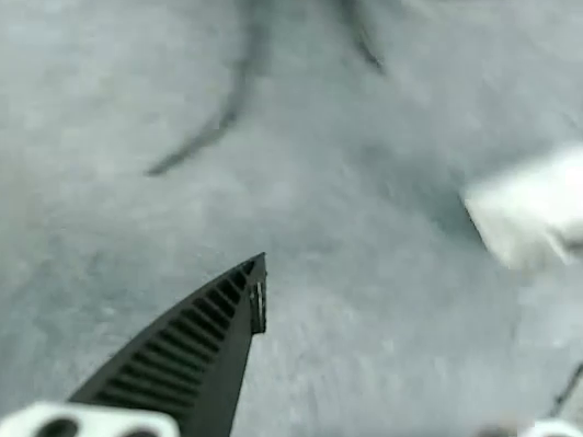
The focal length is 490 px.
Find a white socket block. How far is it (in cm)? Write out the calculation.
Location: (560, 198)
Endpoints: (531, 161), (566, 242)
Size in the image = √((566 - 531)² + (242 - 161)²) = 88 px
Actual size ≈ 3.6 cm
Depth = focal length · actual size / size in the image = 490 · 3.6 / 88 = 20.0 cm
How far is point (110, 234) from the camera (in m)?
0.243
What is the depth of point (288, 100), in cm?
22.0
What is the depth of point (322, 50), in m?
0.215
